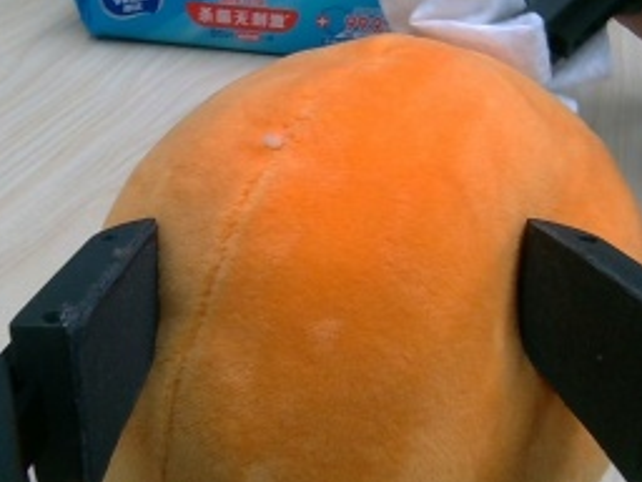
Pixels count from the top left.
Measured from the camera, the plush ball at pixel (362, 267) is 8 cm away.
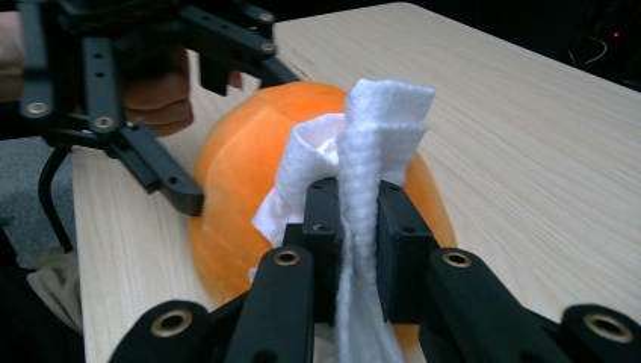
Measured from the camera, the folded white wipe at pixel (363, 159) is 9 cm away.
